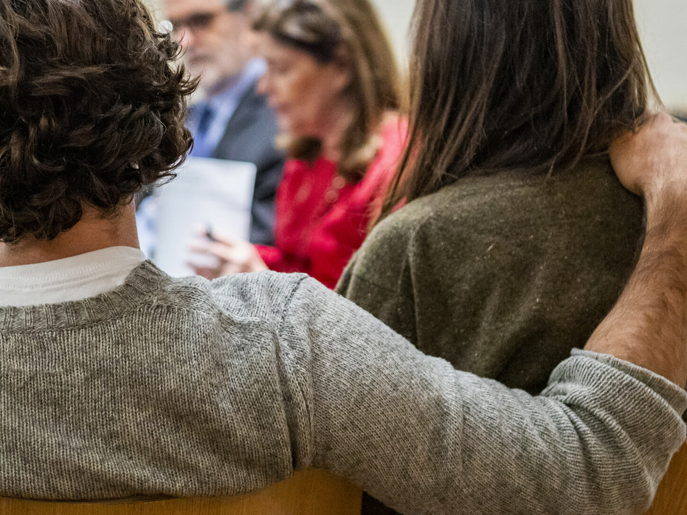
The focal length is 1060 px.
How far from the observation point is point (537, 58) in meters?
1.20

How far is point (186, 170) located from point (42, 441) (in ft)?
4.19

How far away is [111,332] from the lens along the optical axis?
86cm

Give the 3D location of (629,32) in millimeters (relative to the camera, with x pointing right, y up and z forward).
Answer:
(326, 258, 1236)

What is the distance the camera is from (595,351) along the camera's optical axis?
100 cm

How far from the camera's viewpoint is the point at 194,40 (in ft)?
11.2

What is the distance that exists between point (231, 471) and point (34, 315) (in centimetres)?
21

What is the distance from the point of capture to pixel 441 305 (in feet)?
3.85

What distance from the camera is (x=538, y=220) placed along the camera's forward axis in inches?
45.0

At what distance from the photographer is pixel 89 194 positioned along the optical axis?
88 cm

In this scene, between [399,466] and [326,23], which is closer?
[399,466]

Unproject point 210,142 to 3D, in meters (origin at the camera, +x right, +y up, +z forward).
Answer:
(-0.42, 0.36, 3.31)

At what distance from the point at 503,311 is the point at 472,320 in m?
0.04

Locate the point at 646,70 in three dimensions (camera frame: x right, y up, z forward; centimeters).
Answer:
(35, 22, 126)

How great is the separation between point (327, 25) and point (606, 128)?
4.17 feet

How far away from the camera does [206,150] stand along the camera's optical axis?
3.29 m

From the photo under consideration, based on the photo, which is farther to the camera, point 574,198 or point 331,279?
point 331,279

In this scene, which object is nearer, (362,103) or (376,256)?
(376,256)

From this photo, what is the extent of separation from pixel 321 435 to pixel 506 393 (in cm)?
18

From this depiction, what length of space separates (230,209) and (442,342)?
0.94 metres

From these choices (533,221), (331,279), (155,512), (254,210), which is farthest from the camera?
(254,210)

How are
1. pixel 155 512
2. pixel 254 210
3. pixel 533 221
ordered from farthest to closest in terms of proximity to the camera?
pixel 254 210 > pixel 533 221 > pixel 155 512

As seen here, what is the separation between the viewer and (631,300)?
1033mm
